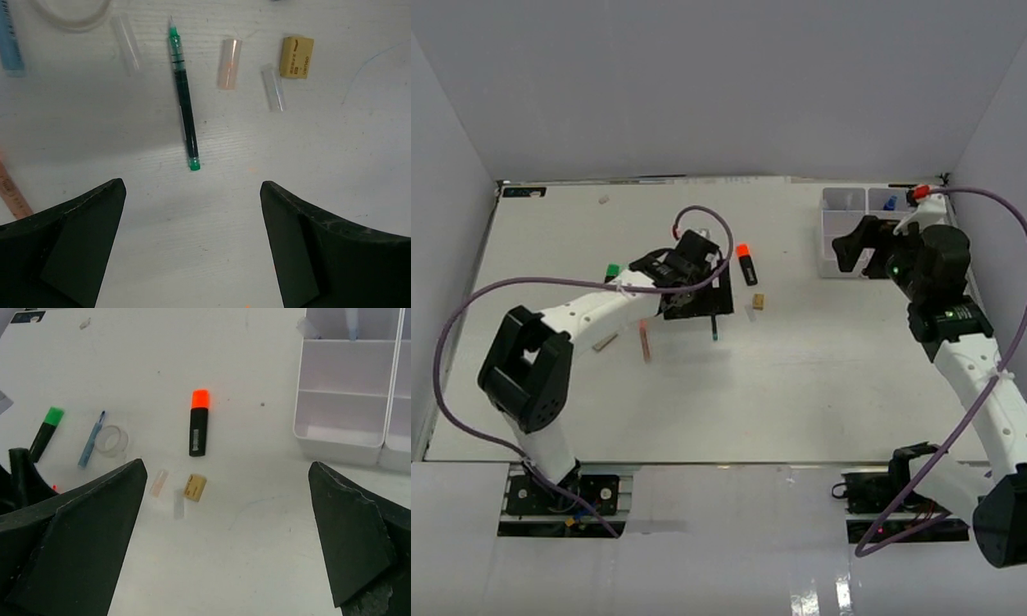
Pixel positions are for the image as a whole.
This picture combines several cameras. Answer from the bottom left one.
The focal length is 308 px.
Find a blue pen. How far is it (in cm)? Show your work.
Position in the image: (91, 438)
Opposite edges: (81, 467), (105, 411)
Apparent span = √((105 - 81)² + (467 - 411)²) = 61 px
Real span ≈ 10.5 cm
Distance = focal length · real span / apparent span = 308 · 10.5 / 61 = 53.0 cm
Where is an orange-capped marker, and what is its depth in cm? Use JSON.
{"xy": [198, 423], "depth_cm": 45.6}
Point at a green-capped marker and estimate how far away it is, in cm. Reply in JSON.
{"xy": [47, 425], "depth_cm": 55.2}
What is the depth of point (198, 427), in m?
0.454
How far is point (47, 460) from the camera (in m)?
0.537
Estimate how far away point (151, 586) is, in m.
0.395
